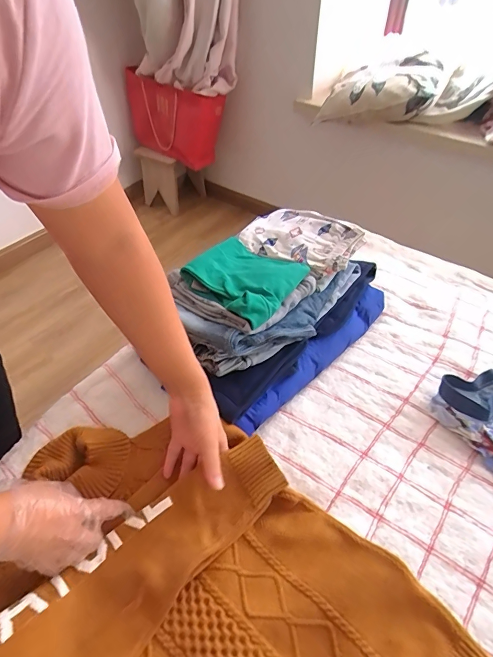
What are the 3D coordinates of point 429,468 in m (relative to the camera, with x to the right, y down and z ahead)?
(0.255, 0.195, 0.552)

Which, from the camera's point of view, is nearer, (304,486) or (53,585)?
(53,585)

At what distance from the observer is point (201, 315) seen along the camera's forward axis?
558mm

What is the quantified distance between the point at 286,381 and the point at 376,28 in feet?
5.243

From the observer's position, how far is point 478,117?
1.469m

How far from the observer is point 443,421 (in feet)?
1.929

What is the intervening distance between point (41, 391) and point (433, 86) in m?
1.586

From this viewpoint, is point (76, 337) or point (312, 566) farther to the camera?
point (76, 337)

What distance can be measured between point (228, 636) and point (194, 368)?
0.921ft

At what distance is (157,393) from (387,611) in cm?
41.0

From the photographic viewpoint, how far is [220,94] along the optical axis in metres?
1.488

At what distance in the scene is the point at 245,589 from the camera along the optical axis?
17.44 inches

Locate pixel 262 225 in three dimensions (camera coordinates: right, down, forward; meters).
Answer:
(0.030, -0.185, 0.714)

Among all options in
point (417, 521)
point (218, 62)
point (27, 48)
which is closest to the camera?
point (27, 48)

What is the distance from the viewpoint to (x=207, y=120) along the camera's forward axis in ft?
4.989

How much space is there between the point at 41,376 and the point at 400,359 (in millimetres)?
1264

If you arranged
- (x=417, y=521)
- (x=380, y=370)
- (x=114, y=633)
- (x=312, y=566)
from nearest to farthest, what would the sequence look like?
(x=114, y=633)
(x=312, y=566)
(x=417, y=521)
(x=380, y=370)

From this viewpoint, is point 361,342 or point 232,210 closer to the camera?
point 361,342

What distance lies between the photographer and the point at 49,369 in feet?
4.715

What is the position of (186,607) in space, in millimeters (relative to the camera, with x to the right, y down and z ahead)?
(-66, 303, 432)

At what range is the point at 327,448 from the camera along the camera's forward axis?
564mm

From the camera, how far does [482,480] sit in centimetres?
54.1

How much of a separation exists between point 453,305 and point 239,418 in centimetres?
50.0
